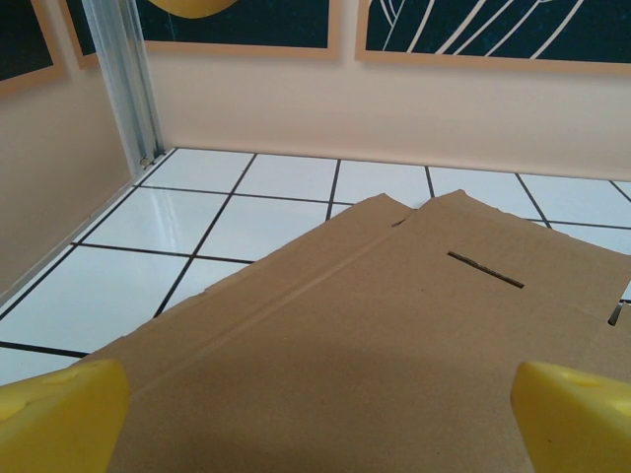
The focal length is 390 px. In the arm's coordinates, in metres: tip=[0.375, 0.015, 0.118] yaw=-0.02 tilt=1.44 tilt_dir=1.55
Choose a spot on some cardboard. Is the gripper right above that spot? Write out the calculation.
Cardboard: pixel (365, 349)
Going straight down, the gripper lands: below the picture
Offset right in the picture ≈ 0.033 m
Offset up in the picture ≈ 0.101 m
Picture right, in the arm's axes = (cos(yaw), sin(yaw)) = (cos(-0.02), sin(-0.02)) = (1.000, -0.020)
Picture up, in the arm's axes = (-sin(yaw), cos(yaw)) = (0.020, 1.000)
Move = offset right * picture right + offset up * picture up = 0.033 * (1.000, -0.020) + 0.101 * (0.020, 1.000) = (0.035, 0.100) m
Target = tip + move = (0.375, 0.015) + (0.035, 0.100) = (0.410, 0.115) m
Distance to move = sqrt(0.035^2 + 0.100^2) = 0.106 m
Lined up (within 0.02 m)? 0.106 >= 0.02, so no
